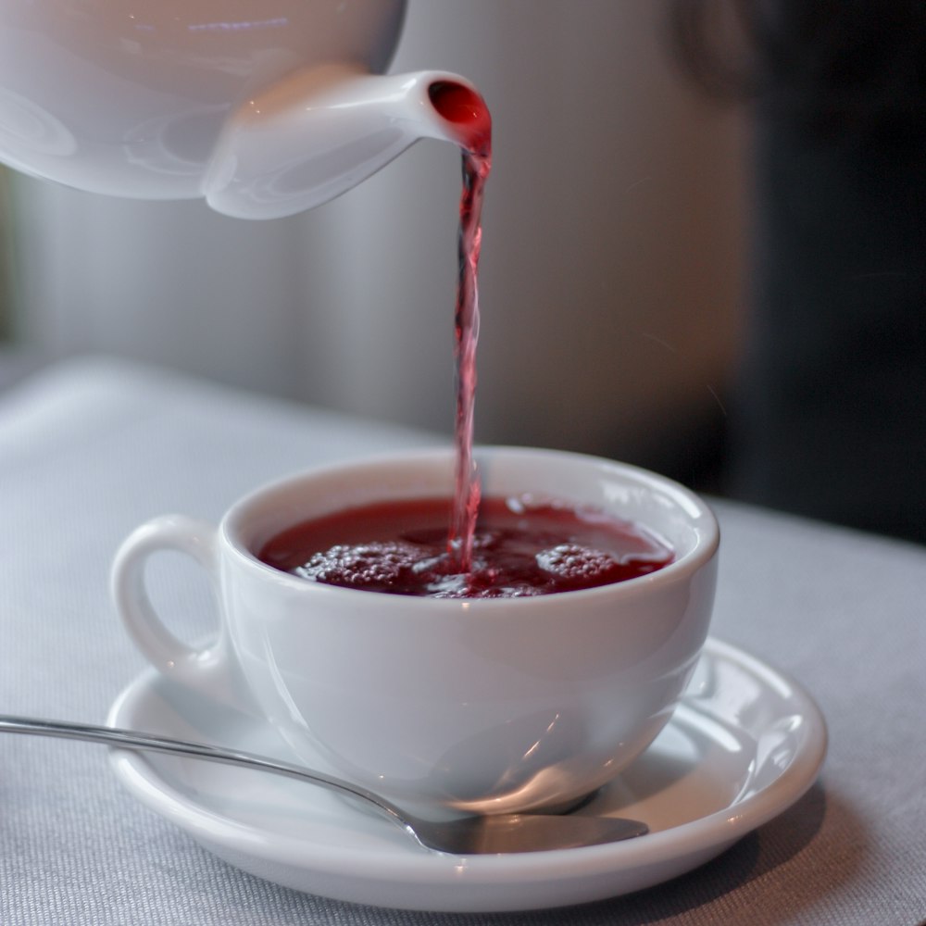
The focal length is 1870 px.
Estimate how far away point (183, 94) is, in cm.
37.7
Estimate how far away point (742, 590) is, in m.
0.507
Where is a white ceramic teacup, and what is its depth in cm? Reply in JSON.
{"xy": [442, 652], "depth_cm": 35.7}
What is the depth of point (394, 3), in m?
0.406
